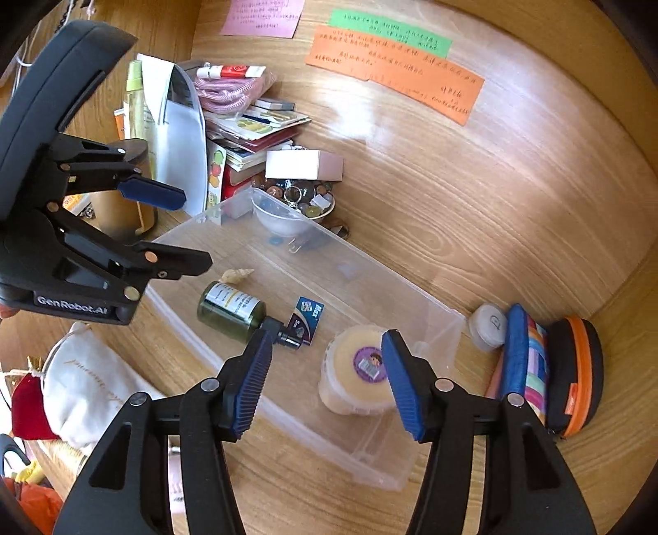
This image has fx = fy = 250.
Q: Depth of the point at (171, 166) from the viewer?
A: 11.5 inches
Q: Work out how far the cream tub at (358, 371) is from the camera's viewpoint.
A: 6.5 inches
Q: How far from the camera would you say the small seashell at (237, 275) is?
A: 10.1 inches
